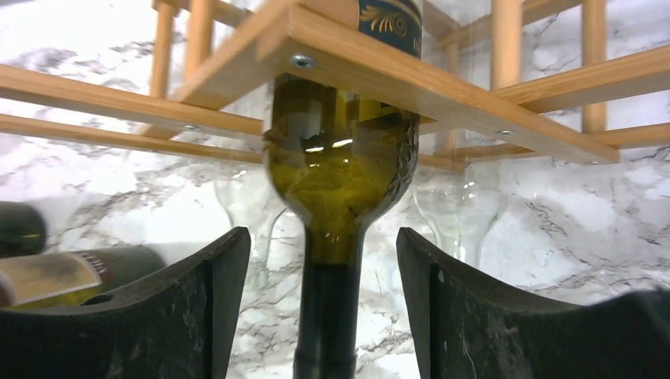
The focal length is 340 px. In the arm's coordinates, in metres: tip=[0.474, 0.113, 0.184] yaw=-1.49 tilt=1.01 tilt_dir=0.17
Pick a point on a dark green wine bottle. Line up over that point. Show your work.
Dark green wine bottle: at (340, 170)
Where the gripper would land: (324, 235)
Error right in the image ≈ 0.008 m
Error up in the image ≈ 0.025 m
Image right, in the arm's axes = (cos(yaw), sin(yaw)) = (cos(-1.49), sin(-1.49)) = (0.081, -0.997)
Image up, in the arm's axes = (-sin(yaw), cos(yaw)) = (0.997, 0.081)
Move = error right · image right + error up · image up = 0.008 · (0.081, -0.997) + 0.025 · (0.997, 0.081) = (0.026, -0.006) m
New position = tip + move = (0.474, 0.113) + (0.026, -0.006) = (0.500, 0.107) m
Length of the move = √(0.026² + (-0.006)²) = 0.027 m
Already lined up (within 0.02 m)? 0.027 ≥ 0.02, so no
